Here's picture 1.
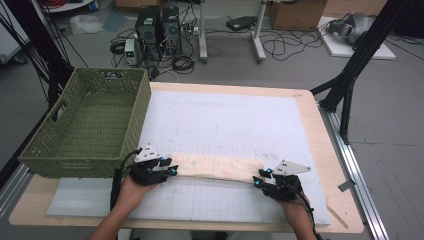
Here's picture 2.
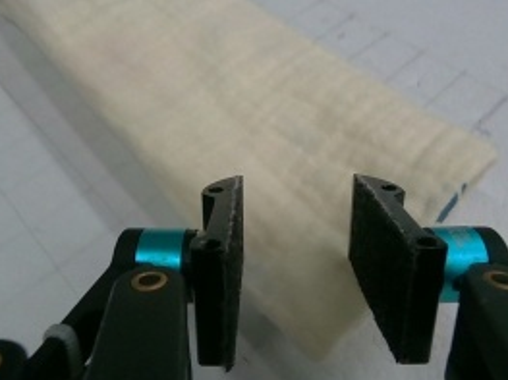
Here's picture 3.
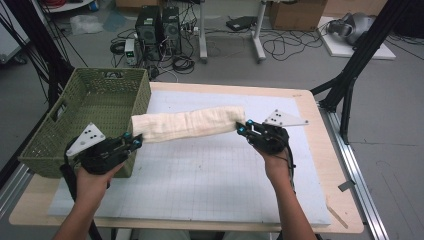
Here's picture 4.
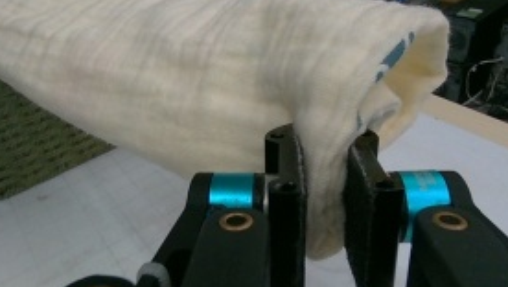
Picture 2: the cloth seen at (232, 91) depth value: 13.8 centimetres.
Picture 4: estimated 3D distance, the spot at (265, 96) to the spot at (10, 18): 17.1 centimetres.
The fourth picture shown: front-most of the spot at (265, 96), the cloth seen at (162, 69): The spot at (265, 96).
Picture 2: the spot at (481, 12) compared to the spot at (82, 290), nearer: The spot at (82, 290).
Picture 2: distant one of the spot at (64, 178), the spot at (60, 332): The spot at (64, 178).
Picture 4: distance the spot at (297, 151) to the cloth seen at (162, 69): 7.8 centimetres.
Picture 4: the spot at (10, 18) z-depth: 21.7 centimetres.
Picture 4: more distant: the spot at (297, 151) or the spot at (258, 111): The spot at (258, 111).
